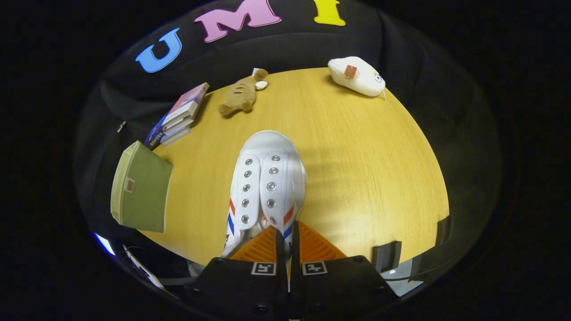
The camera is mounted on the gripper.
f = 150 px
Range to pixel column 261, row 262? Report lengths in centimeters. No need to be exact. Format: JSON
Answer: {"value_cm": 7}
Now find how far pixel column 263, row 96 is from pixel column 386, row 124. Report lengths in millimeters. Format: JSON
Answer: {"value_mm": 403}
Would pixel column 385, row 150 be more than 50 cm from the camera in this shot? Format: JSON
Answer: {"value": false}
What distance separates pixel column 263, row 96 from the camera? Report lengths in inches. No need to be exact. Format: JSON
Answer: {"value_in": 18}
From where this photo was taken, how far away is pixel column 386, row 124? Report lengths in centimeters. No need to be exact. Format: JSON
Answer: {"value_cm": 30}
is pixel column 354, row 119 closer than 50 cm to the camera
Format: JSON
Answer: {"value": true}
